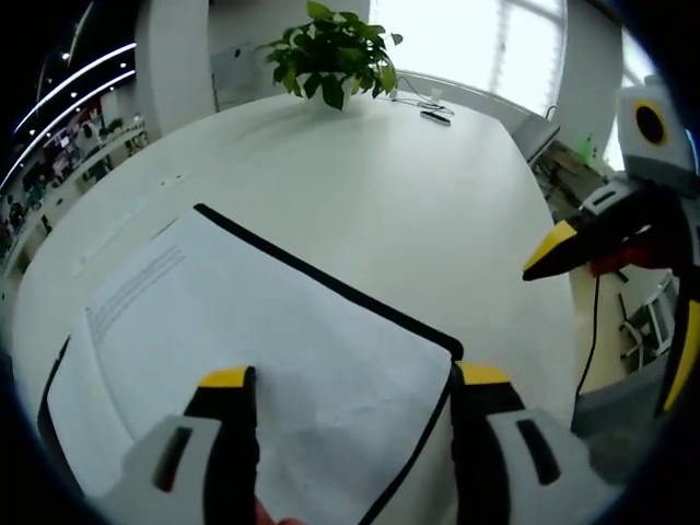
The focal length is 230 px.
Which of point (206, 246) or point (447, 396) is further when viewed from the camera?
point (206, 246)

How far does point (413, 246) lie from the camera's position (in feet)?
0.682

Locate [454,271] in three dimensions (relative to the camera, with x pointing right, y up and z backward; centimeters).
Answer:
(9.0, -0.8, -19.1)

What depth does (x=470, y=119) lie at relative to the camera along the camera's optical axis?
0.800 meters

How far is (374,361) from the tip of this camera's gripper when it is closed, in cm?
1.2

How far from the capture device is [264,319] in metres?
0.140

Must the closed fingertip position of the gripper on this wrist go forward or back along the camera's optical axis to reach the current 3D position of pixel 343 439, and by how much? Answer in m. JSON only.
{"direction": "back", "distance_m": 0.022}

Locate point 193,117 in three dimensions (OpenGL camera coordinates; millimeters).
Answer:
(-1807, 1640, -1742)

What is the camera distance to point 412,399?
0.353 feet

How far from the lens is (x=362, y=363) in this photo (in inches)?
4.83

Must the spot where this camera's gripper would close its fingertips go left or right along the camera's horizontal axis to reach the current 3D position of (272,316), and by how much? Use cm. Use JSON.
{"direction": "left", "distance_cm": 5.6}

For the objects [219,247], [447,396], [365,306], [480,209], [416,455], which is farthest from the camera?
[480,209]

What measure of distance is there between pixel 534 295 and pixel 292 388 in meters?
0.226

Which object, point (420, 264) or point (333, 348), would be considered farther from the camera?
point (420, 264)

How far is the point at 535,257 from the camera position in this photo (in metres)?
0.114

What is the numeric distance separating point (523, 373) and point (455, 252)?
0.425ft

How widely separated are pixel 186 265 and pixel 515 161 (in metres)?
0.710

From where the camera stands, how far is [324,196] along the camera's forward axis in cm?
25.4

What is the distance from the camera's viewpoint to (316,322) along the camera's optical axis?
5.53 inches

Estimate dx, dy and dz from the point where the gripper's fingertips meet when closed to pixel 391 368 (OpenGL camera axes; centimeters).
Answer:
(1.8, -0.2, -0.6)

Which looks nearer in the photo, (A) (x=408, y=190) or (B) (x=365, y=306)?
(B) (x=365, y=306)

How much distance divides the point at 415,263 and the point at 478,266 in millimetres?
66

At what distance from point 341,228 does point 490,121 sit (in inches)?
50.30

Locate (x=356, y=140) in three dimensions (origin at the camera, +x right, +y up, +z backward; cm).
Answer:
(0.6, 23.1, -39.3)

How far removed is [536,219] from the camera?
0.271 metres

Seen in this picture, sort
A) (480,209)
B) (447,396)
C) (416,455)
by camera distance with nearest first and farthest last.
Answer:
1. (416,455)
2. (447,396)
3. (480,209)

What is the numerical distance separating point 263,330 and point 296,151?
317 mm
